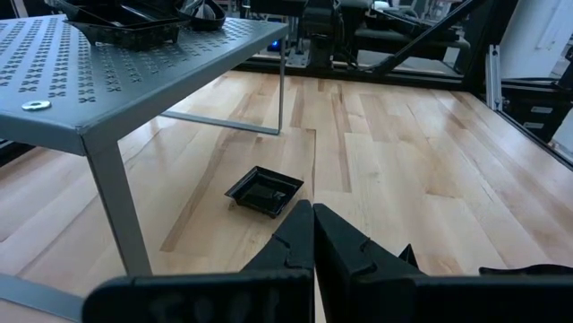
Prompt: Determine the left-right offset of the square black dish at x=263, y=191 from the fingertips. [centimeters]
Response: 3.9 cm to the left.

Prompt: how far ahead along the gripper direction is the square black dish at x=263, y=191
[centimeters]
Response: ~19.5 cm.

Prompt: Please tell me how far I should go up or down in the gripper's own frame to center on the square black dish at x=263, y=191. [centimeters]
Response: 8.2 cm down.

